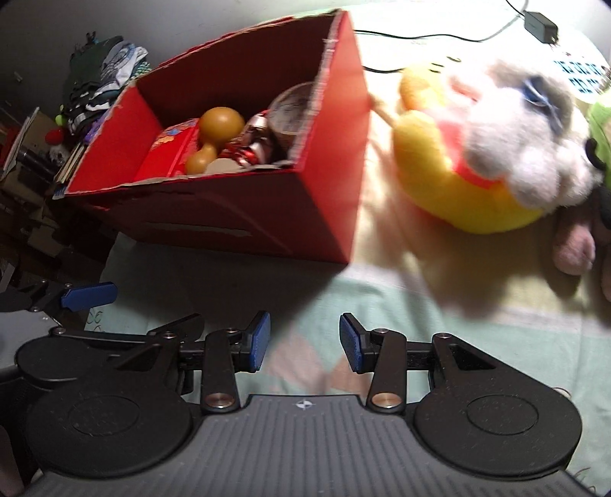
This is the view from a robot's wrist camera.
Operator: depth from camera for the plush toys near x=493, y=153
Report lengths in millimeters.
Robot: Looks like 118 millimeters.
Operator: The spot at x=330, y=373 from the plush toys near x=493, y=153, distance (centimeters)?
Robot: Around 18.7 centimeters, point to point.
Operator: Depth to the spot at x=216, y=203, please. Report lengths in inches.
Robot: That's 6.7 inches.
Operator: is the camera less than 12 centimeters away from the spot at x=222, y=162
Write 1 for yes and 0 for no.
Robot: 0
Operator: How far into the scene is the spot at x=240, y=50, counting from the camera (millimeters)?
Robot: Roughly 242 millimeters.
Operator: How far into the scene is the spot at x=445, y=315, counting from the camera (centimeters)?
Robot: Maybe 19.1 centimeters.
